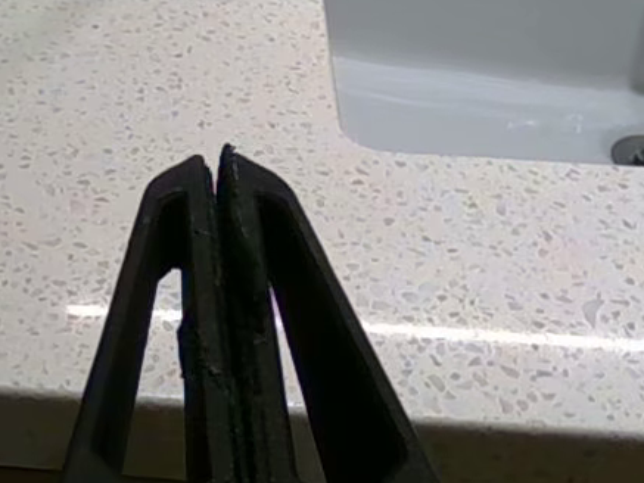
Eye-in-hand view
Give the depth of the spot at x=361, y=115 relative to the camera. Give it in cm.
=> about 64.9 centimeters
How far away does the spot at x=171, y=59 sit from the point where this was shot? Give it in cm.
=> about 41.5 centimeters
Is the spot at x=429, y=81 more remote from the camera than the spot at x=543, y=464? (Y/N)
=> Y
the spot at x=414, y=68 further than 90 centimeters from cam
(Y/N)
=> N
